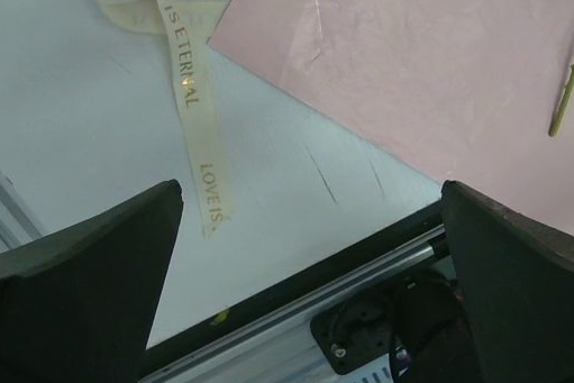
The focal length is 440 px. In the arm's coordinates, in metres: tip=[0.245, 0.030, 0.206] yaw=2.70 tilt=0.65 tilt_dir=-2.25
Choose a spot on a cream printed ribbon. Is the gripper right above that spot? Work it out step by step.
Cream printed ribbon: at (183, 71)
Spot straight below the gripper: (269, 99)
Offset right in the picture ≈ -0.061 m
Offset up in the picture ≈ 0.023 m
Picture right, in the arm's axes = (cos(yaw), sin(yaw)) = (cos(2.70), sin(2.70)) = (-0.904, 0.427)
Picture up, in the arm's axes = (-sin(yaw), cos(yaw)) = (-0.427, -0.904)
Move = offset right × picture right + offset up × picture up = -0.061 × (-0.904, 0.427) + 0.023 × (-0.427, -0.904) = (0.045, -0.047) m
Target = tip + move = (0.245, 0.030) + (0.045, -0.047) = (0.290, -0.017) m
Distance to move = √(0.045² + (-0.047)²) = 0.065 m
Lined up (within 0.02 m)? 0.065 ≥ 0.02, so no
